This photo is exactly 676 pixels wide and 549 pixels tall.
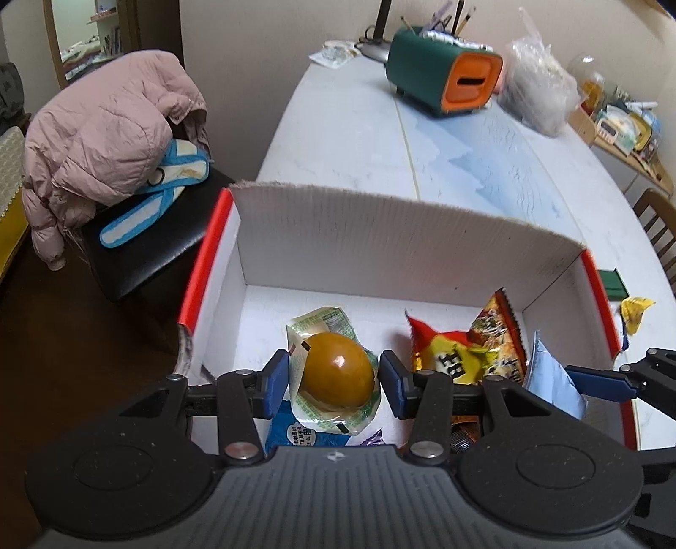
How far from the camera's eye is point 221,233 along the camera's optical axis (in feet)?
0.56

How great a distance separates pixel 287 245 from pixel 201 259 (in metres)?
0.08

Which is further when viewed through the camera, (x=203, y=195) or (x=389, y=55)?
(x=203, y=195)

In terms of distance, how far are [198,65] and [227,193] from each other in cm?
103.4

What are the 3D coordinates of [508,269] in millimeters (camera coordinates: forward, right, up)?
(233, 143, 10)

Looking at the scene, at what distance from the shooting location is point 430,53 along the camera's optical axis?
1.318 ft

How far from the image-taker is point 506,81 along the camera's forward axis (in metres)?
0.56

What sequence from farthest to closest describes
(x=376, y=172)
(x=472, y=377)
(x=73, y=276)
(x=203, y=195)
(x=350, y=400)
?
(x=73, y=276)
(x=203, y=195)
(x=376, y=172)
(x=472, y=377)
(x=350, y=400)

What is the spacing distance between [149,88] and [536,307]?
926 mm

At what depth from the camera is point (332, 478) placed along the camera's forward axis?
0.169ft

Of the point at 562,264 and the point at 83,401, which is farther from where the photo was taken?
the point at 83,401

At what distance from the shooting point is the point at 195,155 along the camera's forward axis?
2.548 feet

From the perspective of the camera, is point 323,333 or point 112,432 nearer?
point 112,432

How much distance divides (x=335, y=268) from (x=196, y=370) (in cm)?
13.7

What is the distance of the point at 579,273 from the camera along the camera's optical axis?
204 millimetres

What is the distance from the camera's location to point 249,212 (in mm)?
199

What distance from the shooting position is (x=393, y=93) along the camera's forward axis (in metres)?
0.53

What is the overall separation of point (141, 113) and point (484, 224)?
0.75 meters

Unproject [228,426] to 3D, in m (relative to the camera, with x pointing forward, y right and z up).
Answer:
(0.067, -0.025, -0.035)

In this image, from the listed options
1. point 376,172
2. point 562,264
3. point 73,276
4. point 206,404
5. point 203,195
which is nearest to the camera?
point 206,404

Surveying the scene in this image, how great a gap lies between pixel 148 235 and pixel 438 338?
27.16 inches

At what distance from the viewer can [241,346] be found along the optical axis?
23.7cm

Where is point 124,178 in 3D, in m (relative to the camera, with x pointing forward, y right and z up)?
(0.575, -0.477, 0.235)
